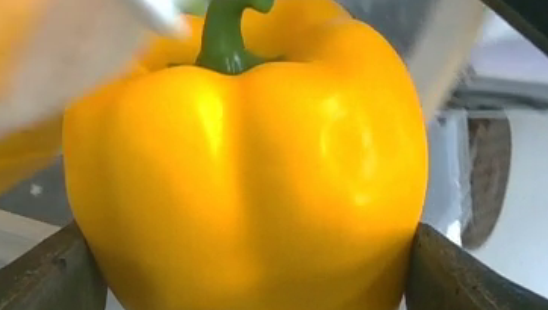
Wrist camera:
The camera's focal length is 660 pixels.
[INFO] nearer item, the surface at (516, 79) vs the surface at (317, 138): the surface at (317, 138)
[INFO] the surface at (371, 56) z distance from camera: 12 cm
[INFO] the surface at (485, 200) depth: 150 cm
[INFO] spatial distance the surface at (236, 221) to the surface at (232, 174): 1 cm
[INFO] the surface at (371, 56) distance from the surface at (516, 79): 78 cm
